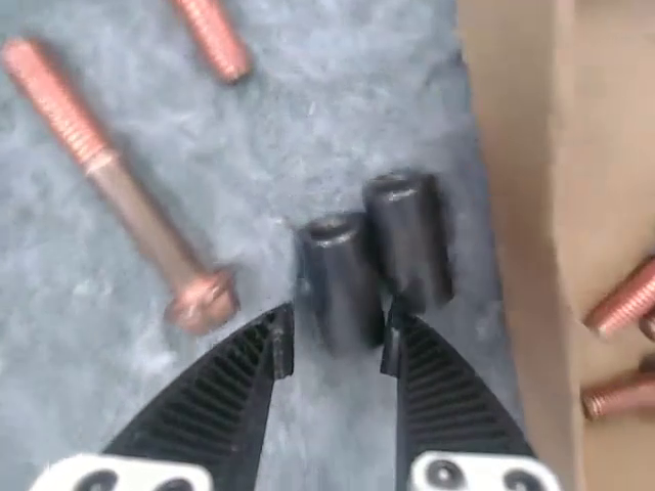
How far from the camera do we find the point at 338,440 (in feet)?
0.516

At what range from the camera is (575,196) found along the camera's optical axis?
5.46 inches

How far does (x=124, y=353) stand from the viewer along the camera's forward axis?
13.6cm

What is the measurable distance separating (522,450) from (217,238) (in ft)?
0.290

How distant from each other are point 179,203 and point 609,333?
0.448ft

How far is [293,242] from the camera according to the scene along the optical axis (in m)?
0.133

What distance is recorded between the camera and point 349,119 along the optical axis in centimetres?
12.5

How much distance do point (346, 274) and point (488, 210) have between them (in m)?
0.050

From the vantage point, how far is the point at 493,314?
0.498 feet

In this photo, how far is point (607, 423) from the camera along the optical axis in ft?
0.516

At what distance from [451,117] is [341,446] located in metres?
0.113

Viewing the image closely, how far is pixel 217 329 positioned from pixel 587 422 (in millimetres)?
129

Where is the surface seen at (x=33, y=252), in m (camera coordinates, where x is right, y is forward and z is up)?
(-0.077, 0.123, -0.003)

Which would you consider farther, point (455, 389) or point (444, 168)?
point (444, 168)

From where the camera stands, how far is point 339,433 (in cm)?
15.6

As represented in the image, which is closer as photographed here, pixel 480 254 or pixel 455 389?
pixel 455 389

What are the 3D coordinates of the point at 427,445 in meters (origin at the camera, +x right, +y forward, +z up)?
(0.018, 0.081, -0.036)

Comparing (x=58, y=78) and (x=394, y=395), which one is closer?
(x=58, y=78)

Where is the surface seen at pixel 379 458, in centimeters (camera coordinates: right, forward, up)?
(2.0, 16.4, -7.7)

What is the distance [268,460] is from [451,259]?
0.091 meters

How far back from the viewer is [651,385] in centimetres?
15.2
